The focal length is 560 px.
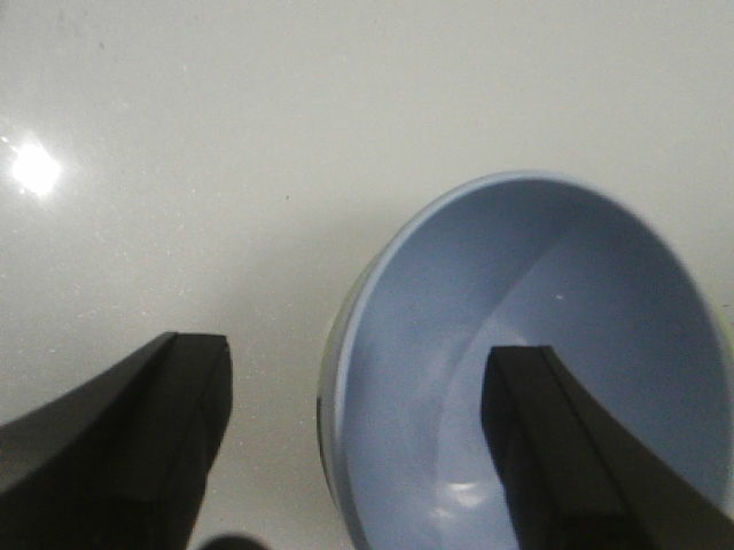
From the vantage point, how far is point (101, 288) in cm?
21.5

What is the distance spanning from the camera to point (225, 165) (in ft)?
0.75

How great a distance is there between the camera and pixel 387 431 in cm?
19.8

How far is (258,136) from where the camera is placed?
0.23 m

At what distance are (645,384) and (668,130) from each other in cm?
12.3

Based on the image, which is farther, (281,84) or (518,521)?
(281,84)

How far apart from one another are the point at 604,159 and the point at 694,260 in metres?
0.06

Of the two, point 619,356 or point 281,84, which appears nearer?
point 619,356

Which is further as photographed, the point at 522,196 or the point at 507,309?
the point at 507,309

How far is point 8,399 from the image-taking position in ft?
0.67

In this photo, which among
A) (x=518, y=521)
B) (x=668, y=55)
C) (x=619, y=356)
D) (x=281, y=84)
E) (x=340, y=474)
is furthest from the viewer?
(x=668, y=55)

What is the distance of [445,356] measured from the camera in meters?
0.22

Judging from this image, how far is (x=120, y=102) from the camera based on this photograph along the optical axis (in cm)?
22.8

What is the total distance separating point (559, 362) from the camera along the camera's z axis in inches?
4.06

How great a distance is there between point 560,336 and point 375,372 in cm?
7.2

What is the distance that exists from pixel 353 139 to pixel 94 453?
0.588ft

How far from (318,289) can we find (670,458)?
0.446 feet

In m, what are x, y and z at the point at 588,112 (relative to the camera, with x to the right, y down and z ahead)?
(0.098, -0.061, 0.252)

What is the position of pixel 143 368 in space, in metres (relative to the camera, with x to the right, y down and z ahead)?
(-0.037, 0.020, 0.094)

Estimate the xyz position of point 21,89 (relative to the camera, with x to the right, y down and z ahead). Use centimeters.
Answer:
(-13.7, -6.3, 22.4)

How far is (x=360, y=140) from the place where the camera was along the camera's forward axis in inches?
9.35

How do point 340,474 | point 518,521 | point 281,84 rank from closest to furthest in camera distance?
1. point 518,521
2. point 340,474
3. point 281,84

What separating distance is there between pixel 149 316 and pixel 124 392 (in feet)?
0.45
